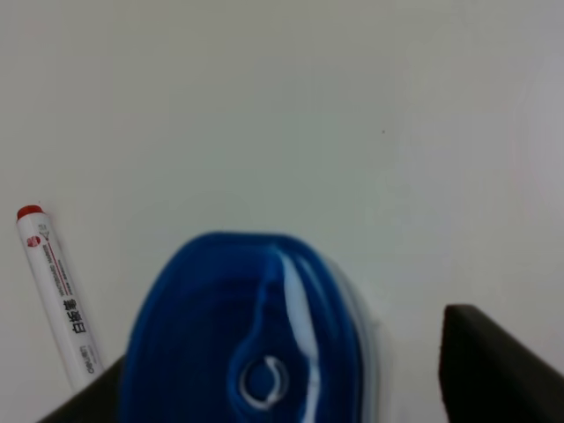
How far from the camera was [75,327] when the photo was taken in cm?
22.6

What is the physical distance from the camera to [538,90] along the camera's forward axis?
0.683 feet

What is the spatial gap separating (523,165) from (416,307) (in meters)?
0.067

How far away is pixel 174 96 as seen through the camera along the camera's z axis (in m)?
0.257

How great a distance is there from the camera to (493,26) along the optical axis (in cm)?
22.1

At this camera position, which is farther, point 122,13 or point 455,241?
point 122,13

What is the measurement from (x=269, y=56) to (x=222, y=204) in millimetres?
74

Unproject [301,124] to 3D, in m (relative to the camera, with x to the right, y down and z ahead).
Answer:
(0.006, -0.039, 0.233)

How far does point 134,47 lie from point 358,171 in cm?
13.8

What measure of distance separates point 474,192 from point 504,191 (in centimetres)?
1.0

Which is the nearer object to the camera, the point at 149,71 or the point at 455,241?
the point at 455,241

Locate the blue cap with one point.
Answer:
(251, 335)

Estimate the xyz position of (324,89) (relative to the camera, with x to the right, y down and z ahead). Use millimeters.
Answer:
(17, -55, 235)

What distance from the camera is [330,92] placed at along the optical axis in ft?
0.766

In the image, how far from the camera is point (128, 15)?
28.3 centimetres

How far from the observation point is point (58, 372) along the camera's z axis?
0.228m

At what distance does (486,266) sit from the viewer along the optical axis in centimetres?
19.6
